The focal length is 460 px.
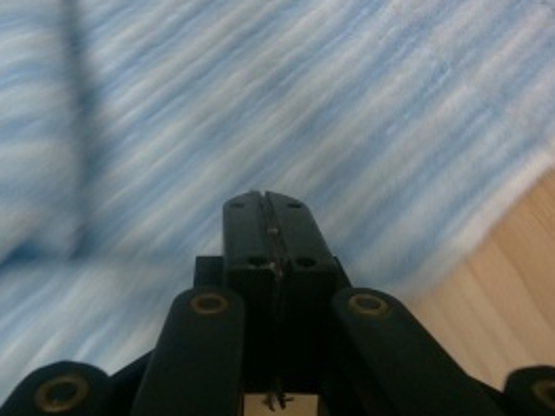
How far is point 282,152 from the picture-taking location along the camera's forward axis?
0.156 meters

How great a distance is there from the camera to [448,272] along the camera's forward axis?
0.518 ft

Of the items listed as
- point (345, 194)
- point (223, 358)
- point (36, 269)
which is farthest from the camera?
point (345, 194)

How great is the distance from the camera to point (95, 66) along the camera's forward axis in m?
0.150

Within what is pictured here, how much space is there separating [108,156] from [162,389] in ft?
0.353

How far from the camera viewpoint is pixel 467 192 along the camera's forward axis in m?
0.164

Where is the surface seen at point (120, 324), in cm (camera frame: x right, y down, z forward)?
(-4.9, 3.6, 13.7)

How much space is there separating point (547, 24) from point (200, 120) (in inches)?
5.22

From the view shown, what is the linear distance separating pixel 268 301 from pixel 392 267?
0.083 meters

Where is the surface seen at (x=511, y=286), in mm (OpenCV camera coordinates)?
(76, 26, 161)

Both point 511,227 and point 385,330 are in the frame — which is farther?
point 511,227

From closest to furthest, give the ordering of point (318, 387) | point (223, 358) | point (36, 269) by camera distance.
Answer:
point (223, 358) < point (318, 387) < point (36, 269)

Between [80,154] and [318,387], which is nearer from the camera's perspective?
[318,387]

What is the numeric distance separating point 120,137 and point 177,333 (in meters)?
0.099

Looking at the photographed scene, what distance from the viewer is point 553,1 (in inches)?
7.23

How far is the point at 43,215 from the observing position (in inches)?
5.47

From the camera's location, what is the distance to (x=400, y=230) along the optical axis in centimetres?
15.8

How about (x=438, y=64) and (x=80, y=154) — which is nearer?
(x=80, y=154)

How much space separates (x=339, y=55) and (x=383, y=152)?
38 mm

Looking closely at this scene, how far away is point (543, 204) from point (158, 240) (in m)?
0.130

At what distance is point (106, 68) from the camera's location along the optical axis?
151 mm

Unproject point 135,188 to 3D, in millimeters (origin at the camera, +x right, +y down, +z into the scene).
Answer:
(-47, -7, 145)

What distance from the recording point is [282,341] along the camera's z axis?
0.273 ft
